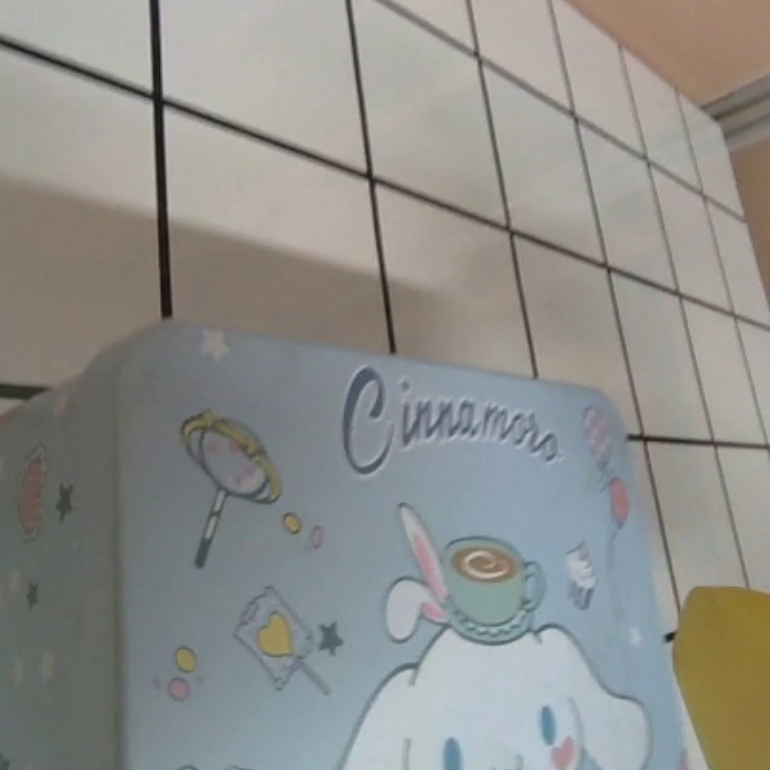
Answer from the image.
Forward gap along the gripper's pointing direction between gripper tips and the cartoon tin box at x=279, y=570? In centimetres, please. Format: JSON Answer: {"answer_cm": 3.2}
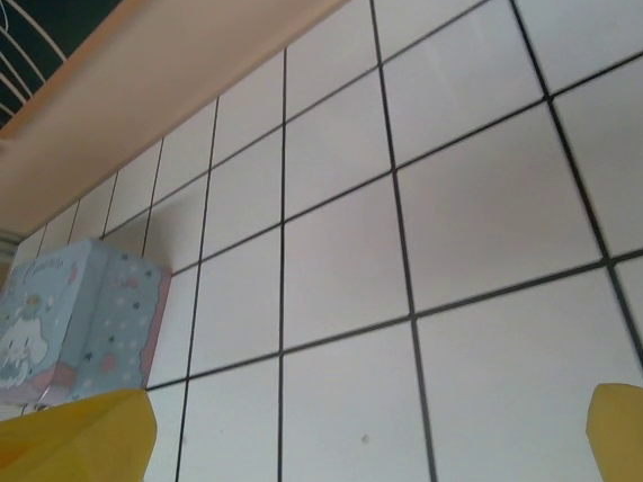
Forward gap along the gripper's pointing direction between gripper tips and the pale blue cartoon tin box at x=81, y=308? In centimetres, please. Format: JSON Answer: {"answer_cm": 21.6}
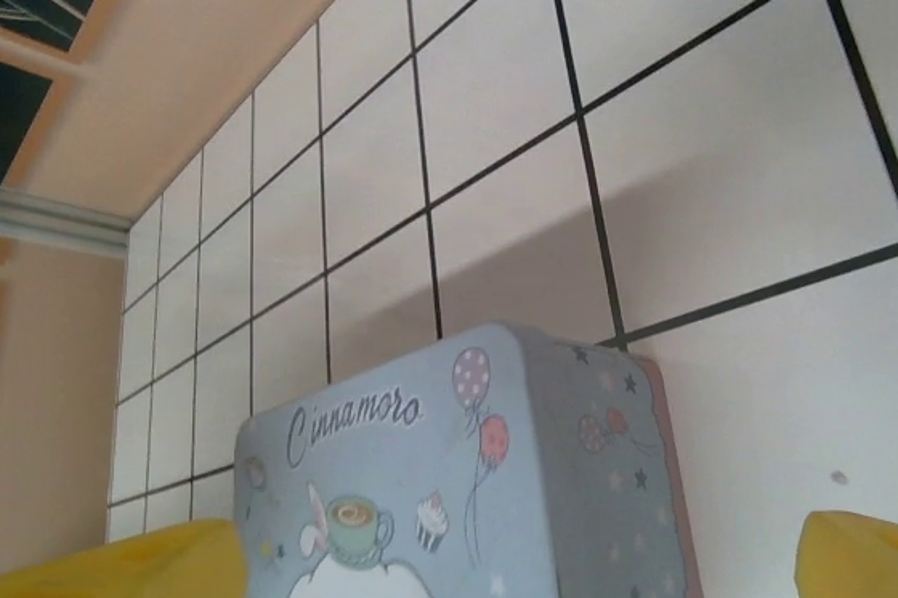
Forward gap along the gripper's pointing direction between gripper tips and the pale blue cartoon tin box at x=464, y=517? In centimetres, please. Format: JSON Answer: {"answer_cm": 6.2}
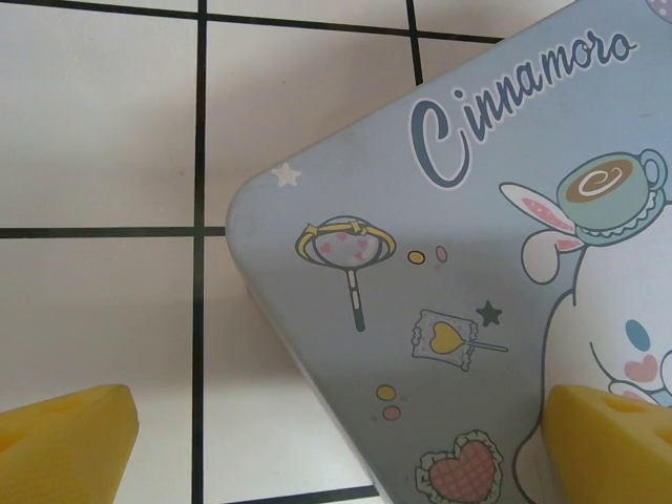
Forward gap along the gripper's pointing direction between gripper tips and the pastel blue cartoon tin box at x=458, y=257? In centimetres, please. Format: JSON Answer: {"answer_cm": 1.7}
